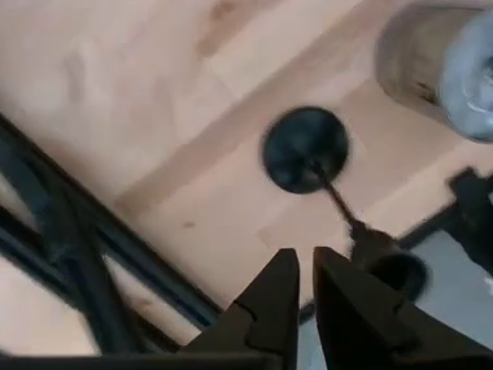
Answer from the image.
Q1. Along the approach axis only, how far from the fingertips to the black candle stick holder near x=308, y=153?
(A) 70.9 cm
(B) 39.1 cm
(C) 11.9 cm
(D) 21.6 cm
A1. (D)

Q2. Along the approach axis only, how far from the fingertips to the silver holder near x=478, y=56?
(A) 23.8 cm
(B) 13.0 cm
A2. (B)

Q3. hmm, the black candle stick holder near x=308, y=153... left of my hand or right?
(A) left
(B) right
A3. (B)

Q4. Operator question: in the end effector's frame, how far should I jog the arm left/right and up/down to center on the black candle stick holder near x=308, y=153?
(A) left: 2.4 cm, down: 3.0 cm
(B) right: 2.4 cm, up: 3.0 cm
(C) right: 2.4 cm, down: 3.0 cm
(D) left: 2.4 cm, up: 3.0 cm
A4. (C)

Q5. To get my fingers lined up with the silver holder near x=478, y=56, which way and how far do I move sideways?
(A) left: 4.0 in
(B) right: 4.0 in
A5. (B)

